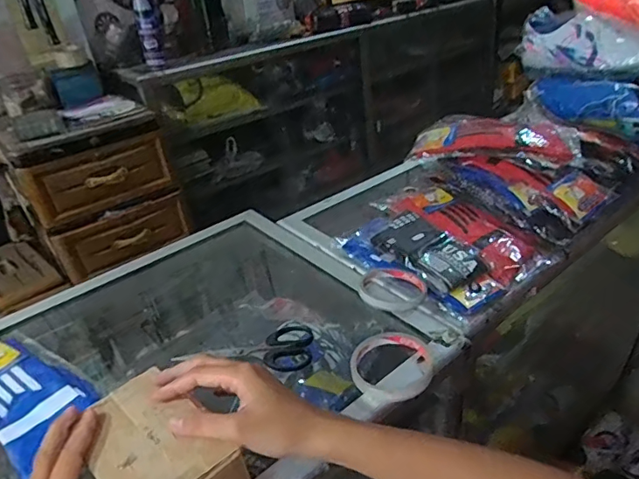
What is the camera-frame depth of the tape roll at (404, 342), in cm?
52.4
